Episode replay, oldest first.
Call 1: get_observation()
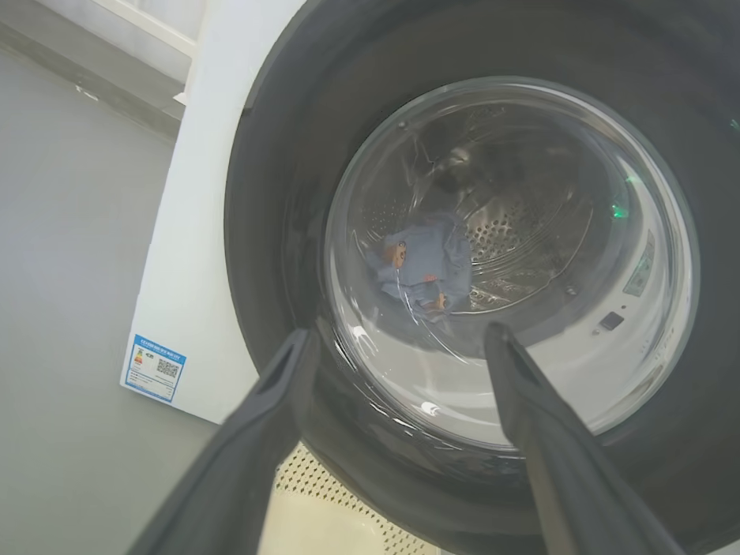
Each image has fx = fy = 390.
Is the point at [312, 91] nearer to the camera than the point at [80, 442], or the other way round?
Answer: the point at [312, 91]
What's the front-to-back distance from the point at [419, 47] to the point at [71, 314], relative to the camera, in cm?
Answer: 37.3 cm
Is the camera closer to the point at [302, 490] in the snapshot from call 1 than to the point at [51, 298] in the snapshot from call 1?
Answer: yes
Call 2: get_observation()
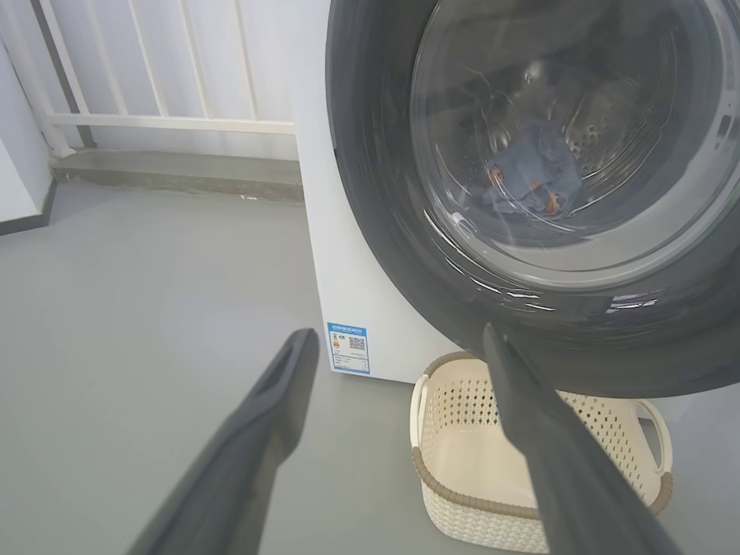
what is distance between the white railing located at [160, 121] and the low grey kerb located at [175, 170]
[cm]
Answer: 18.8 cm
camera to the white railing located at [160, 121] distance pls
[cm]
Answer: 152.0 cm
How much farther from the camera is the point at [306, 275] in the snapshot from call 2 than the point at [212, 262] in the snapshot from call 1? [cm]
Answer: 61.0 cm
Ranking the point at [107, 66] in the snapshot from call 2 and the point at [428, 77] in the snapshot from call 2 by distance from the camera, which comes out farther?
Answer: the point at [107, 66] in the snapshot from call 2
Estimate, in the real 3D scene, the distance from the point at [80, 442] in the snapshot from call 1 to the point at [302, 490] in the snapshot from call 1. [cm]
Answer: 30.1 cm
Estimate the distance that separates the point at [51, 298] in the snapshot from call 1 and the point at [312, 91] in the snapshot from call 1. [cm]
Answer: 62.0 cm
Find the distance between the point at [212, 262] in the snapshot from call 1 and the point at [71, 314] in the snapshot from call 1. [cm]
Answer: 39.9 cm
